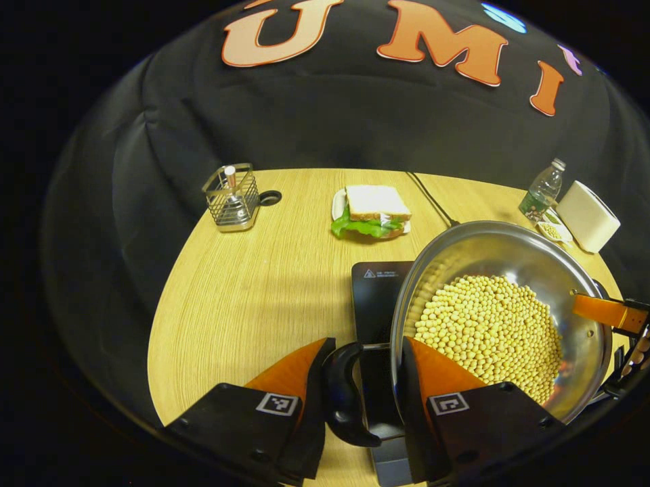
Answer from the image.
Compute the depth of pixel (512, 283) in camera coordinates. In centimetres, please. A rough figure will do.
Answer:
around 18 centimetres
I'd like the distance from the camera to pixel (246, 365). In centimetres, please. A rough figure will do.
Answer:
around 20 centimetres
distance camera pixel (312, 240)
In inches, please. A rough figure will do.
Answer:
around 14 inches
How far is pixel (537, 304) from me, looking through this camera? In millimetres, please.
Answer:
around 152 millimetres
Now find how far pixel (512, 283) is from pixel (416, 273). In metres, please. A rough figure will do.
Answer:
around 0.17 metres
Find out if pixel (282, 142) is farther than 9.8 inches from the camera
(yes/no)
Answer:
yes
